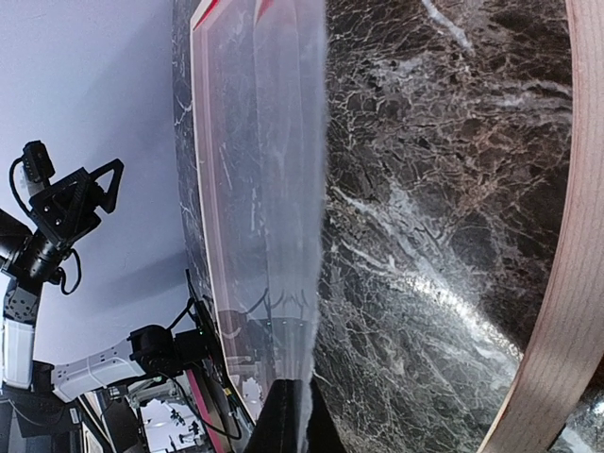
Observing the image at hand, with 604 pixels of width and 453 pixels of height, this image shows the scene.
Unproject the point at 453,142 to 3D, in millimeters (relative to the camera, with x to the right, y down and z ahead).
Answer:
(48, -25, 86)

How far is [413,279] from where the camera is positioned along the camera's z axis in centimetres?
11.2

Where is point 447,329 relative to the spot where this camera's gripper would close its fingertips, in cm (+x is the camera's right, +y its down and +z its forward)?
(5.3, -1.7, 0.6)

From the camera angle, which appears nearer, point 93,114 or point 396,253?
point 396,253

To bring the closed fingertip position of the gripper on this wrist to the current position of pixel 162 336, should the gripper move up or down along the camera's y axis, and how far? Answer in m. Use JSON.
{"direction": "down", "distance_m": 0.149}

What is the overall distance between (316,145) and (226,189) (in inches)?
6.66

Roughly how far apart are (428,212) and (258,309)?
0.696 ft

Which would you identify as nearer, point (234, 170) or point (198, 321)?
point (234, 170)

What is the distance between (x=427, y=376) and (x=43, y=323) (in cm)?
83.1

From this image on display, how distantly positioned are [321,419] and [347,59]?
0.126 m

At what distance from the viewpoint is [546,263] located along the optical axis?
6.5cm

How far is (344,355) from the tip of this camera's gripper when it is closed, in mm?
76

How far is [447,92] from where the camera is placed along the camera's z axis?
0.273 feet

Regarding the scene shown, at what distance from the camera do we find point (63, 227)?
0.293 metres

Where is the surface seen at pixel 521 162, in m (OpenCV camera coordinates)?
(0.059, -0.017, 0.068)

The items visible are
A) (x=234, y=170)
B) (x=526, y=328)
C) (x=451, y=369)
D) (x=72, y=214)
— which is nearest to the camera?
(x=526, y=328)

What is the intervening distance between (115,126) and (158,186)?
15.6 centimetres

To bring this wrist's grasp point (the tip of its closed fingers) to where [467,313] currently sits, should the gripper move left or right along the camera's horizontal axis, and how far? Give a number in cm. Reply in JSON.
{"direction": "right", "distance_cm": 5.5}

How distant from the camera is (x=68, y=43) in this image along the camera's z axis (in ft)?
1.471

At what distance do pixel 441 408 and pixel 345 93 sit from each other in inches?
5.24

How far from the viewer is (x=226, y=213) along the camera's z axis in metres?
0.315

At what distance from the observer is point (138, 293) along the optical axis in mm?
696

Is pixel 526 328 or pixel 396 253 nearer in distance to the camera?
pixel 526 328

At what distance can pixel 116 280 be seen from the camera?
659 mm

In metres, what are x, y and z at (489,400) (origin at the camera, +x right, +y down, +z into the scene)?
(0.065, 0.057, 0.083)

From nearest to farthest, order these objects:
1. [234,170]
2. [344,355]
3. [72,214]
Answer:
[344,355] < [234,170] < [72,214]

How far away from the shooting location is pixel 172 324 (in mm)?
757
